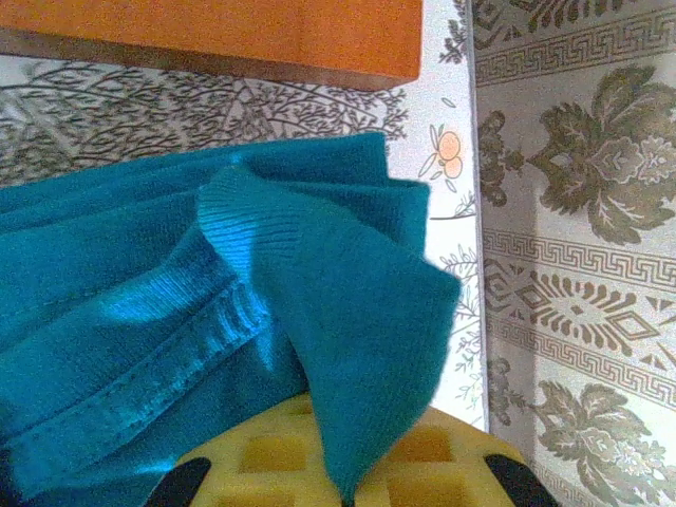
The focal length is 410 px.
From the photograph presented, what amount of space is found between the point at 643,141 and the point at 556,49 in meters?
0.05

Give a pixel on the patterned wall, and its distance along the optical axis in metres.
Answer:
[569, 212], 0.184 metres

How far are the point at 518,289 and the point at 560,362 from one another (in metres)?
0.04

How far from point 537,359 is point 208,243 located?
0.655ft

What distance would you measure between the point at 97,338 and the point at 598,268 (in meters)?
0.19

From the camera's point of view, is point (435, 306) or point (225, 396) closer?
point (435, 306)

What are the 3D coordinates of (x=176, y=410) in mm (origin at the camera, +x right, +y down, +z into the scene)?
(-36, 35, 90)

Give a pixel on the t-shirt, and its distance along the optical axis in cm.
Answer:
(158, 275), 8.5 cm

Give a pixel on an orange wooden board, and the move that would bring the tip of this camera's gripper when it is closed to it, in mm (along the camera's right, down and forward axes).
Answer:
(212, 31), offset (-27, -80, -12)

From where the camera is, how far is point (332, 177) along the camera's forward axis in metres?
0.10

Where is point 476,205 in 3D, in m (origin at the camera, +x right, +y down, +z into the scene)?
(0.051, -0.018, 0.154)

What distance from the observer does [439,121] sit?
13.6 centimetres

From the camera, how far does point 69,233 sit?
0.08 m

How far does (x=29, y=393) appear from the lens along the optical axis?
3.13 inches

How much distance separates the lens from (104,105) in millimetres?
86

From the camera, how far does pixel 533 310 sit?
216 millimetres

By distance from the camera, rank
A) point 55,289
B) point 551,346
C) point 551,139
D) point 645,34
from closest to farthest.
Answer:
point 55,289 < point 645,34 < point 551,139 < point 551,346

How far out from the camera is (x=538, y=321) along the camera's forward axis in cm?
21.6

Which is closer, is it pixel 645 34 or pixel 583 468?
pixel 645 34

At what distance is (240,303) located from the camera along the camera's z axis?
3.62 inches
